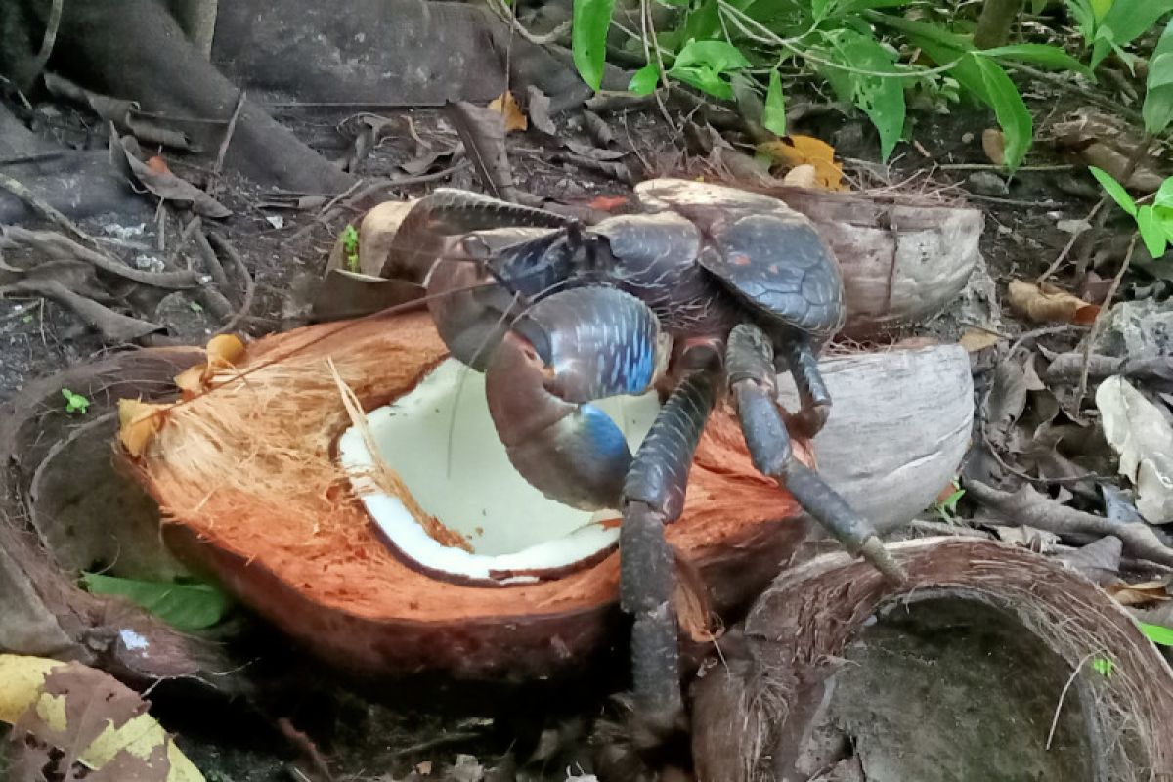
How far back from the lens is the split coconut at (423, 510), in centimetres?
Close to 61.2 cm.
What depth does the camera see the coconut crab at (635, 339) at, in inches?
Roughly 21.6 in.
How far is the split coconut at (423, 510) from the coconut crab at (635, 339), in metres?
Close to 0.125 m.
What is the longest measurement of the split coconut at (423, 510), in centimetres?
Estimated 25.3 cm.
